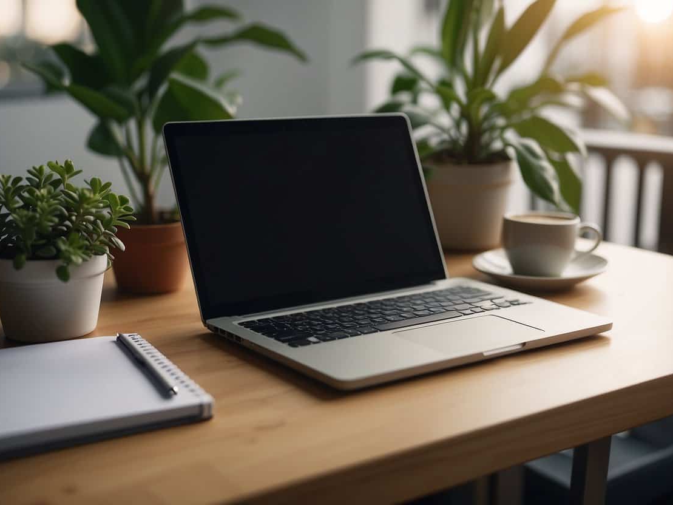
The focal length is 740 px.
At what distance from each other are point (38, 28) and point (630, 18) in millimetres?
5257

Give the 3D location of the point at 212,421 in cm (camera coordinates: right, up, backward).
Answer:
(-10, -14, -61)

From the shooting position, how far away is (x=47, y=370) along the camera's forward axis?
674 mm

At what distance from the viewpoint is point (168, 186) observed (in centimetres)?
253

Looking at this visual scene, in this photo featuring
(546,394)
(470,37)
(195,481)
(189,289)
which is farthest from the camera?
(470,37)

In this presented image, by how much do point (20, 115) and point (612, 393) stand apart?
78.4 inches

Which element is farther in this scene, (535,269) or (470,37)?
(470,37)

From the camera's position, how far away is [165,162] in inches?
40.4

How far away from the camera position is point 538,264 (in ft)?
3.43

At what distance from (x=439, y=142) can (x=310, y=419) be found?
839 millimetres

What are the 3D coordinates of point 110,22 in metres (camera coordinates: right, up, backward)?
(-0.32, 0.33, -1.05)

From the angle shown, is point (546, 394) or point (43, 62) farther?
point (43, 62)

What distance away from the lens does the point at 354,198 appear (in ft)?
3.20

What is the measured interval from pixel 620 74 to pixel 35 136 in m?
5.54

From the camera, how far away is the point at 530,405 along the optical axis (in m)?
0.64

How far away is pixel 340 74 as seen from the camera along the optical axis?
2689 mm

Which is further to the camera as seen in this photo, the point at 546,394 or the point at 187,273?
the point at 187,273

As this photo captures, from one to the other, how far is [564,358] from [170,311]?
48 centimetres

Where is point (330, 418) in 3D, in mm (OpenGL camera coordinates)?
(-5, -139, -618)

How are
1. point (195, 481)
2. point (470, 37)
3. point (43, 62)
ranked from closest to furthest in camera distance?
point (195, 481) < point (43, 62) < point (470, 37)

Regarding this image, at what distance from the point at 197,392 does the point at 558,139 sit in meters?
0.78

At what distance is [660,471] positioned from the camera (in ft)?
4.51

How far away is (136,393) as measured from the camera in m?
0.62
